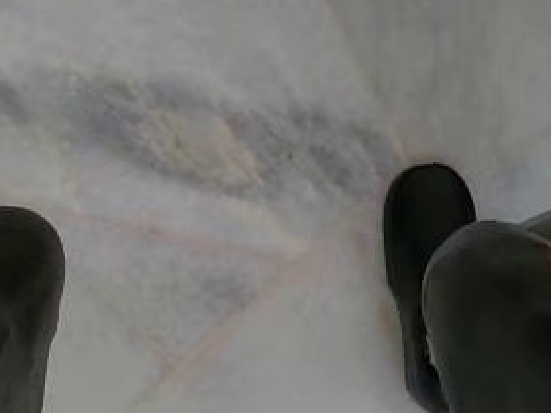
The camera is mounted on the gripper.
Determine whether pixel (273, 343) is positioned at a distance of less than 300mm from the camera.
Nope
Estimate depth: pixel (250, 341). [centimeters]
Close to 64.7cm.
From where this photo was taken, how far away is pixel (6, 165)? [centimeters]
It's roughly 65.0cm from the lens.
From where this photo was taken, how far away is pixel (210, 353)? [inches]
Approximately 25.5in.
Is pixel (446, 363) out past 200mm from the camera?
Nope
